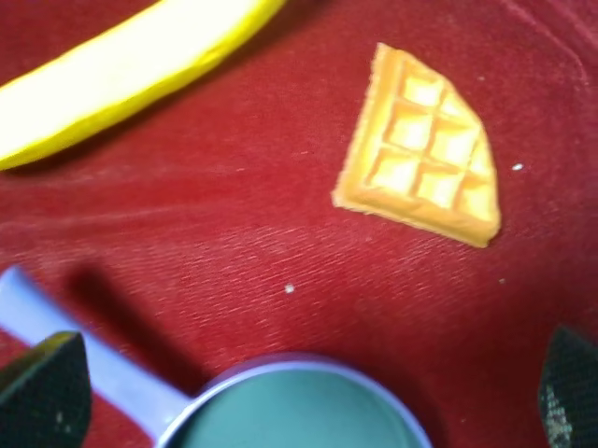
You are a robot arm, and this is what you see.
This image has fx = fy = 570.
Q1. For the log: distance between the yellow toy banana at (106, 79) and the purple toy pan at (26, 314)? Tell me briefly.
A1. Straight line: 10.9 centimeters.

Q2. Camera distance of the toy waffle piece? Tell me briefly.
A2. About 27.2 centimeters.

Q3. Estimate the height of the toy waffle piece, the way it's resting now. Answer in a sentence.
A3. I'd say 3.5 centimeters.

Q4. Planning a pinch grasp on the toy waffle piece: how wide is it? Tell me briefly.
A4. Roughly 6.8 centimeters.

